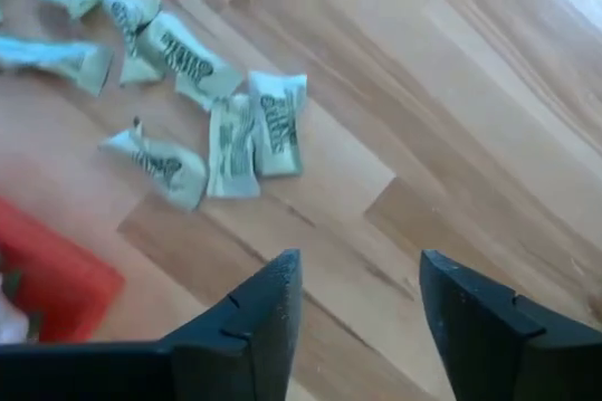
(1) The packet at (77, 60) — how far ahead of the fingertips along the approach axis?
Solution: 11.5 cm.
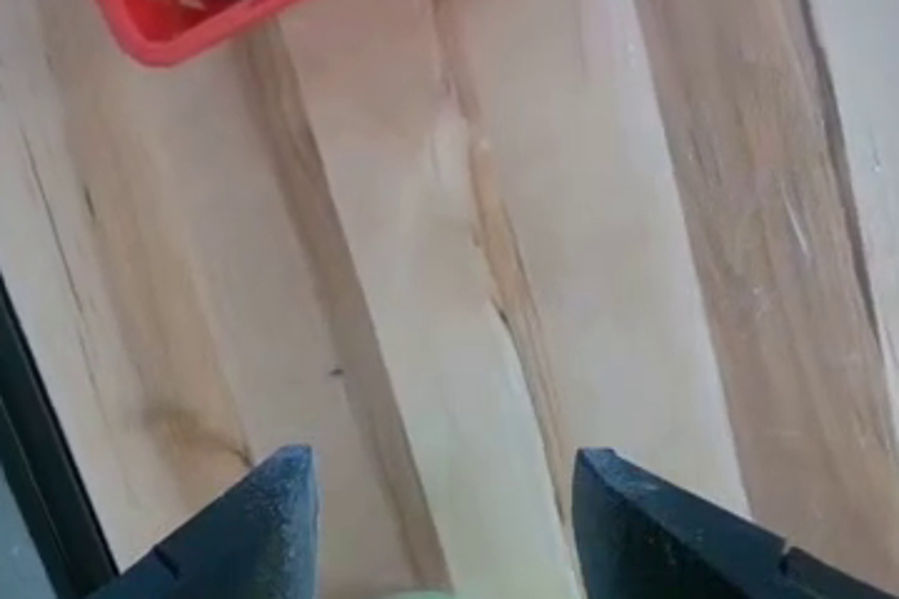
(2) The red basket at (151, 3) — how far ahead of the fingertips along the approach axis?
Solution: 8.5 cm.
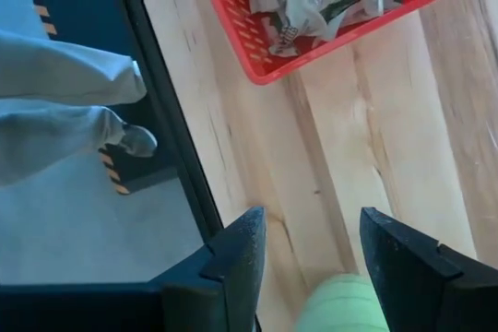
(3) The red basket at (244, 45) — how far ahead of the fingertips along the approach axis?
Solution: 8.4 cm.
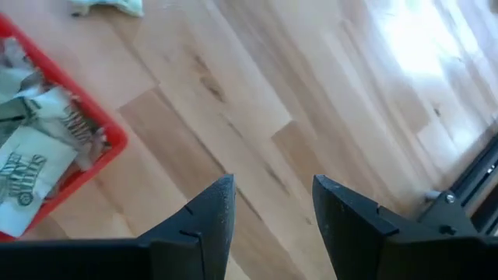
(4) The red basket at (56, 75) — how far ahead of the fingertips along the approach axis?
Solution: 6.5 cm.
